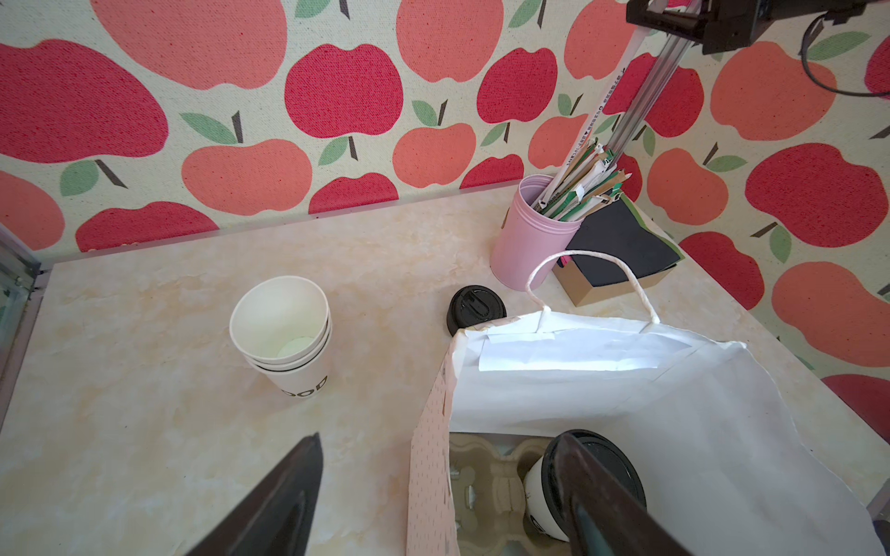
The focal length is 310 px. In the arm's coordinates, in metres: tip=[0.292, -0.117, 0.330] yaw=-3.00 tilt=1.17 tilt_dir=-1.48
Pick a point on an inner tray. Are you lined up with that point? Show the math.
Inner tray: at (481, 481)
Going straight down, the gripper lands at: (397, 524)
Error right in the picture ≈ 0.091 m
Error up in the picture ≈ 0.036 m
Picture right, in the arm's axes = (cos(yaw), sin(yaw)) = (cos(-3.00), sin(-3.00)) = (-0.990, -0.141)
Picture up, in the arm's axes = (-sin(yaw), cos(yaw)) = (0.141, -0.990)
Move = error right × picture right + error up × picture up = 0.091 × (-0.990, -0.141) + 0.036 × (0.141, -0.990) = (-0.085, -0.048) m
Goal = tip + move = (0.292, -0.117) + (-0.085, -0.048) = (0.207, -0.165) m
Distance to move = √((-0.085)² + (-0.048)²) = 0.098 m
Lined up (within 0.02 m)? 0.098 ≥ 0.02, so no
